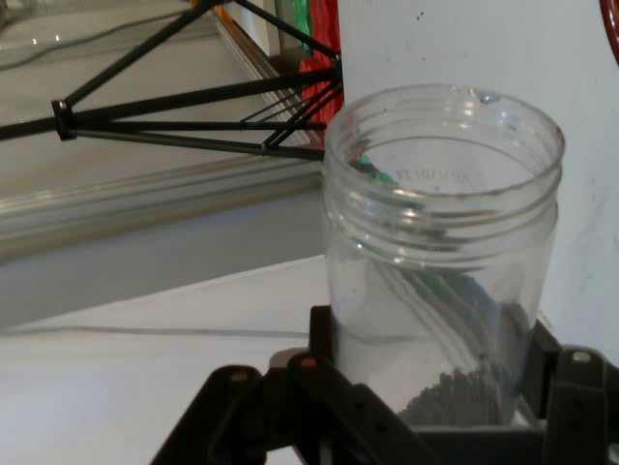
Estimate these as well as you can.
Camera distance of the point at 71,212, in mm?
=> 1073 mm
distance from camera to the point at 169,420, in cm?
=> 69 cm
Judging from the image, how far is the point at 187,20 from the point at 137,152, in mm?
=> 643 mm
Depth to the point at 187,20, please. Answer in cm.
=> 86 cm
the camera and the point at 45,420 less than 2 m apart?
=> yes
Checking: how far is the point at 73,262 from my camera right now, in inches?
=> 40 in
